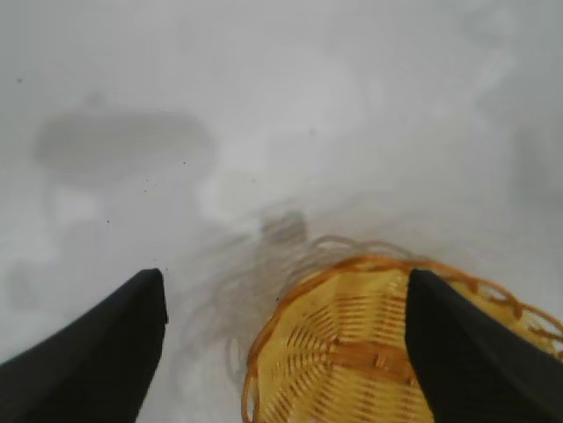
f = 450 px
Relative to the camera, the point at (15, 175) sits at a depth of 0.225 metres.
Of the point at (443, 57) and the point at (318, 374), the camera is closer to the point at (318, 374).
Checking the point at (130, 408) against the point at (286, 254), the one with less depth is the point at (130, 408).
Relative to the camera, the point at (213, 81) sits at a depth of 0.240 metres.
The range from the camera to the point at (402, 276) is 0.217 metres.
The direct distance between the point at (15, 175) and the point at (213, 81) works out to 0.108 metres.
